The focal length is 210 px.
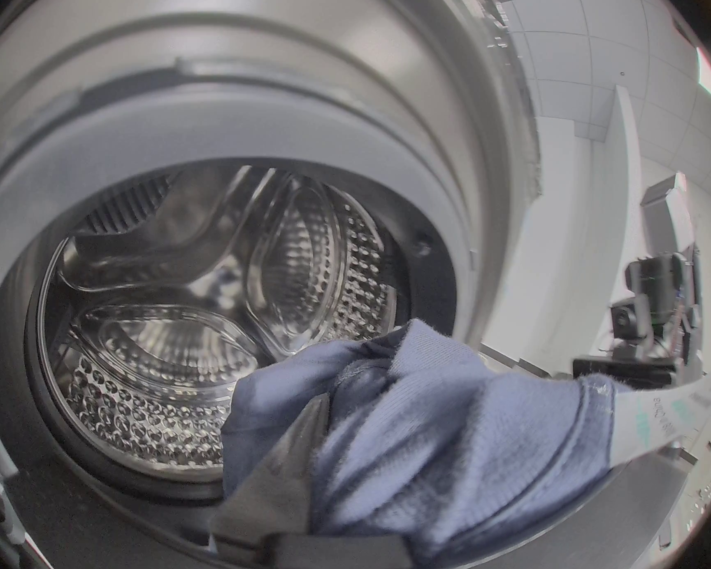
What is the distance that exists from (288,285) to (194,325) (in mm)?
180

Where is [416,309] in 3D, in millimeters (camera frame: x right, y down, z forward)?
(52, 22, 179)

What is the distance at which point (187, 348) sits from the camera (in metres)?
0.297

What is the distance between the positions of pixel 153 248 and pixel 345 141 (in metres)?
0.319

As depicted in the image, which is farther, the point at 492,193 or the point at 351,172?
the point at 492,193

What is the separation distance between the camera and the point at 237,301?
33.2 cm

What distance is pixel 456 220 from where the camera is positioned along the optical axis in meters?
0.104

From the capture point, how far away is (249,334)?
0.367 meters

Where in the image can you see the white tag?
(670, 418)

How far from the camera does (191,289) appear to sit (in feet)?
0.897

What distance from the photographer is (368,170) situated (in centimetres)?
6.0

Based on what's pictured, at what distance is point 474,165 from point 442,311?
104 mm

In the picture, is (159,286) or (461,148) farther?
(159,286)

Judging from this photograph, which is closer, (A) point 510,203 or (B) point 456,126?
(B) point 456,126

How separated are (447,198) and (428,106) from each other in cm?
4.2

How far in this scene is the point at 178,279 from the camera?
0.252 metres

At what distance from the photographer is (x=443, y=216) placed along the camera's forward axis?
9.3cm

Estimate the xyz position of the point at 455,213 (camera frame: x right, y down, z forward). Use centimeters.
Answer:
(5.2, -3.7, 10.3)
